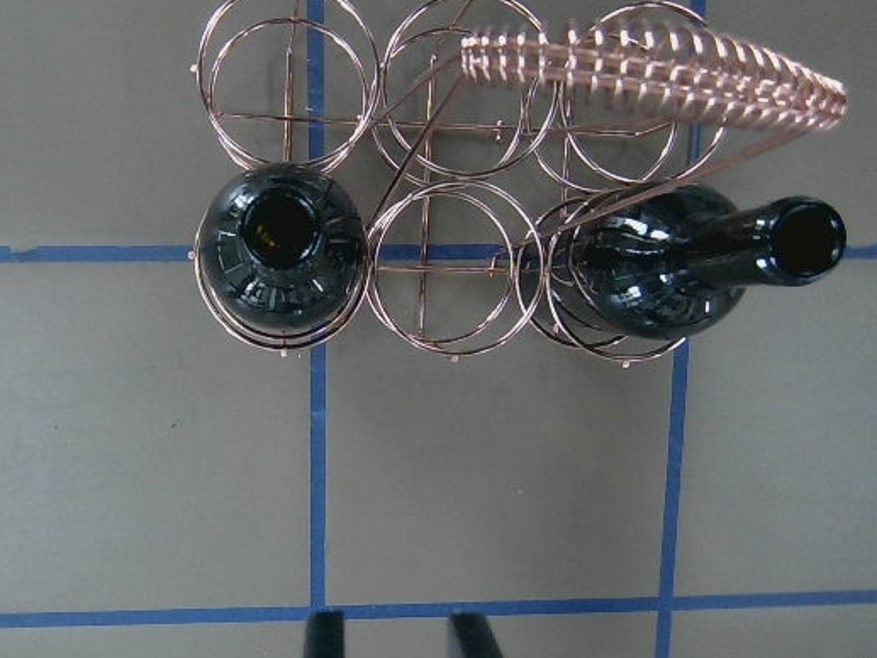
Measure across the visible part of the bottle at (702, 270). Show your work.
Real size ≈ 5.8 cm
Edge pixels: (671, 191), (721, 317)
Apparent size = √((721 - 671)² + (317 - 191)²) = 136 px
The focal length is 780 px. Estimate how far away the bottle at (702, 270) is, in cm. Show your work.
Distance from the camera = focal length · real size / apparent size = 780 · 5.8 / 136 = 33.3 cm
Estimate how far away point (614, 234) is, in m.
0.348
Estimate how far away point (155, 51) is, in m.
0.474
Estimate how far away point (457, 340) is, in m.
0.493
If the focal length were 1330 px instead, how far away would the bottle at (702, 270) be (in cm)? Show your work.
Distance from the camera = focal length · real size / apparent size = 1330 · 5.8 / 136 = 56.7 cm
